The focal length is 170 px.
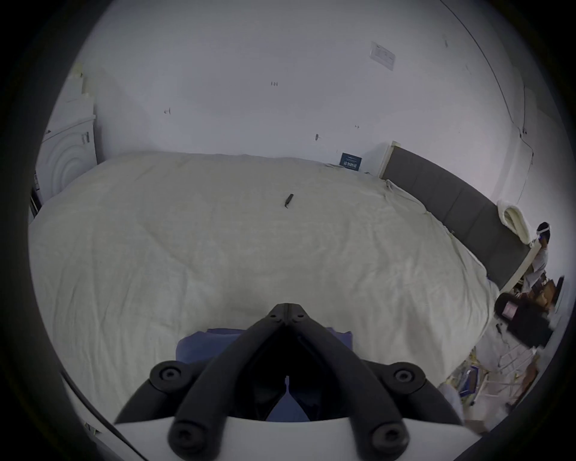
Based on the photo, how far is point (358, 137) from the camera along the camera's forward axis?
103.8cm

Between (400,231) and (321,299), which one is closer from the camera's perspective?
(321,299)

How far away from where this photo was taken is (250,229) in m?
0.385

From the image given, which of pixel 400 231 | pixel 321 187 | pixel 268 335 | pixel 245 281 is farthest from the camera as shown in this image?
pixel 321 187

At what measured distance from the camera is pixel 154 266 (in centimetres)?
24.5

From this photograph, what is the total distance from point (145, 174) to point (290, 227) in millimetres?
636

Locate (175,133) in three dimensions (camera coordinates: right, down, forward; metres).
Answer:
(-0.708, -0.612, 0.795)

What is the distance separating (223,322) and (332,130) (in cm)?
118.3

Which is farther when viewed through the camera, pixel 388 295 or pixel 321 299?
pixel 388 295

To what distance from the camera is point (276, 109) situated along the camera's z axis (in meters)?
0.850

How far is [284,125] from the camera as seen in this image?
924mm

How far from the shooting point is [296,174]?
77.1 cm

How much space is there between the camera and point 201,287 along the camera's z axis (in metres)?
0.244

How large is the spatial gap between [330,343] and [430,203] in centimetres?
105.4

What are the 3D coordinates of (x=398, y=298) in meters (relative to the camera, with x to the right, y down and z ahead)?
(0.245, 0.151, 0.308)

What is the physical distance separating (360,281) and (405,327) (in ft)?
0.462

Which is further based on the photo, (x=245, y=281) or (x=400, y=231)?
(x=400, y=231)

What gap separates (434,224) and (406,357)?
2.384 ft

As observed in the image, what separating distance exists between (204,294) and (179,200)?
314 millimetres

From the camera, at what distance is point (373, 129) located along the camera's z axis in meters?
1.004

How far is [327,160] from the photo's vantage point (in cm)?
112.1

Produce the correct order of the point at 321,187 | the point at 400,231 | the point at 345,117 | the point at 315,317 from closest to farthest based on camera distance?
the point at 315,317
the point at 400,231
the point at 321,187
the point at 345,117

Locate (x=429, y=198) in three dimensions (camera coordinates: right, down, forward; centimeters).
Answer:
(80.6, -18.8, 74.1)
